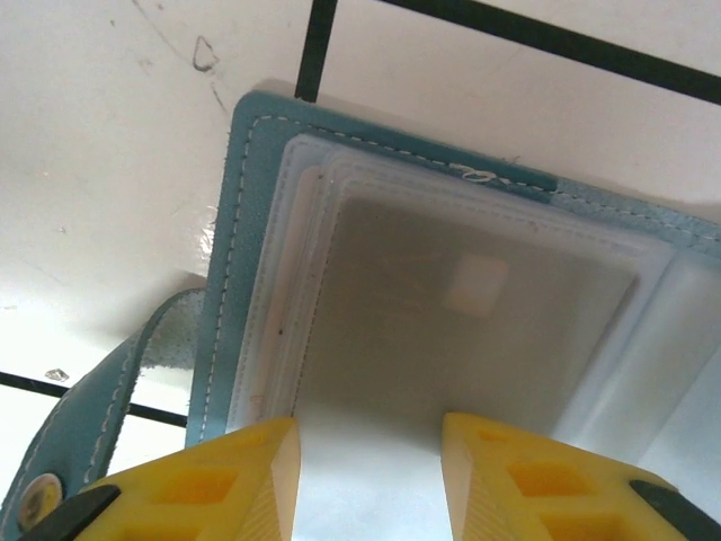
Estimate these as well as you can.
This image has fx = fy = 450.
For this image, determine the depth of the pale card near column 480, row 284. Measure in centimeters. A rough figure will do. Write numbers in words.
nine centimetres
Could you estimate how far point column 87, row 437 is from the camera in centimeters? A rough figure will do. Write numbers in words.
seven centimetres
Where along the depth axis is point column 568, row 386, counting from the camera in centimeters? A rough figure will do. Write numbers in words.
nine centimetres
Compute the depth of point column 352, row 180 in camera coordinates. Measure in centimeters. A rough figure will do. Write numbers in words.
eight centimetres
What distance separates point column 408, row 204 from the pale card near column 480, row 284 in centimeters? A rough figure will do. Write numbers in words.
two centimetres
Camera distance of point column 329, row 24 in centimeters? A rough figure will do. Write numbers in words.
seven centimetres
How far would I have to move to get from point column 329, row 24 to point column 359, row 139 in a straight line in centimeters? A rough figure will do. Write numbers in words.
two centimetres
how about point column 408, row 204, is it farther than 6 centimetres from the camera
yes
